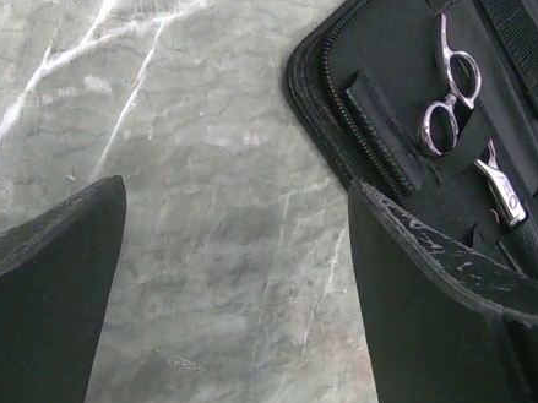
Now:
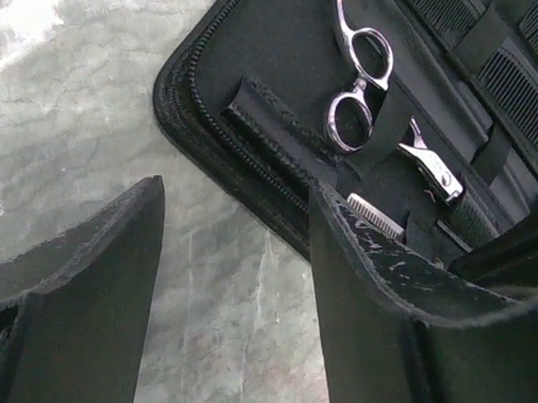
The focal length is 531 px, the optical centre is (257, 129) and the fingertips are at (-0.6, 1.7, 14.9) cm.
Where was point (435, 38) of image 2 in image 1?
[519, 75]
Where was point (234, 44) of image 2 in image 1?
[355, 41]
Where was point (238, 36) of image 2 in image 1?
[358, 35]
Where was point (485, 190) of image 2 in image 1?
out of view
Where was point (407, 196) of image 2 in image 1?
[475, 210]
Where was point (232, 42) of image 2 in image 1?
[353, 39]
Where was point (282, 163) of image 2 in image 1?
[381, 150]
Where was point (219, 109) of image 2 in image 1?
[335, 93]
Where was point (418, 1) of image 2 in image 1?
[509, 39]
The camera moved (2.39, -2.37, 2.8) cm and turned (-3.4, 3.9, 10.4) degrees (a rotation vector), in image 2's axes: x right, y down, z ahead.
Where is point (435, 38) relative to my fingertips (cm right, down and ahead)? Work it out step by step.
Match in image 1: (519, 75)
Lens distortion: small
Corrected for the turn = (519, 75) rotated by (3.4, -3.9, -10.4) degrees = (462, 3)
Disparity in y = 3 - 38 = -35 px
Pixels from centre = 3 - 129 = -126 px
Depth = (focal length × move down - pixels from centre × move ahead) / disparity = (531 × (-2.37) - (-126) × 2.8) / (-35) = (-1258.47 - (-352.8)) / (-35) = -905.67 / (-35) = 25.9 cm
Right of the camera = (x - centre x) × depth / focal length = (435 - 257) × 25.9 / 531 = 8.7 cm
Down from the camera = (y - centre y) × depth / focal length = (38 - 129) × 25.9 / 531 = -4.4 cm
From the fingertips = (right, down, depth) - fingertips = (8.7, -4.4, 25.9) - (-0.6, 1.7, 14.9) = (9.3, -6.1, 11.0) cm
Between the fingers? no
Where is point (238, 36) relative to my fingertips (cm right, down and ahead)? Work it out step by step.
Match in image 1: (358, 35)
Lens distortion: small
Corrected for the turn = (358, 35) rotated by (3.4, -3.9, -10.4) degrees = (301, -10)
Disparity in x = 301 - 238 = 63 px
Pixels from centre = 301 - 257 = 44 px
Depth = (focal length × move right - pixels from centre × move ahead) / disparity = (531 × 2.39 - 44 × 2.8) / 63 = (1269.09 - 123.2) / 63 = 1145.89 / 63 = 18.2 cm
Right of the camera = (x - centre x) × depth / focal length = (238 - 257) × 18.2 / 531 = -0.7 cm
Down from the camera = (y - centre y) × depth / focal length = (36 - 129) × 18.2 / 531 = -3.2 cm
From the fingertips = (right, down, depth) - fingertips = (-0.7, -3.2, 18.2) - (-0.6, 1.7, 14.9) = (-0.1, -4.9, 3.3) cm
Between the fingers? no
